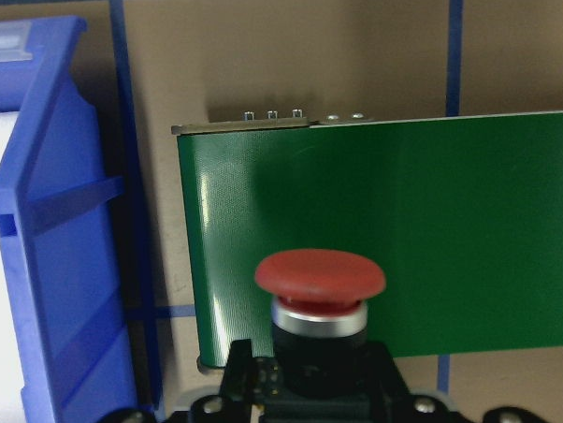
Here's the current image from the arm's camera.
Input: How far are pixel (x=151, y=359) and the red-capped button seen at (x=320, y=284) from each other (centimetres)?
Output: The actual distance between pixel (x=151, y=359) and the red-capped button seen at (x=320, y=284) is close to 26.2 cm.
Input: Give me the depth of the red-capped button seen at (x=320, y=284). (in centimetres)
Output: Looking through the camera, the red-capped button seen at (x=320, y=284) is about 14.5 cm away.
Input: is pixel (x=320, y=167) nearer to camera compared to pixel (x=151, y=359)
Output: yes
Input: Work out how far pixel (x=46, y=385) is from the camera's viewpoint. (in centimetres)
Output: Pixel (x=46, y=385) is at a depth of 20.7 cm.
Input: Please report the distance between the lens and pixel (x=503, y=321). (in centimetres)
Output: Relative to the camera, pixel (x=503, y=321) sits at a depth of 28.1 cm.
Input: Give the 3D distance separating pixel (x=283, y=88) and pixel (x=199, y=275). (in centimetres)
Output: The distance separating pixel (x=283, y=88) and pixel (x=199, y=275) is roughly 14.7 cm.
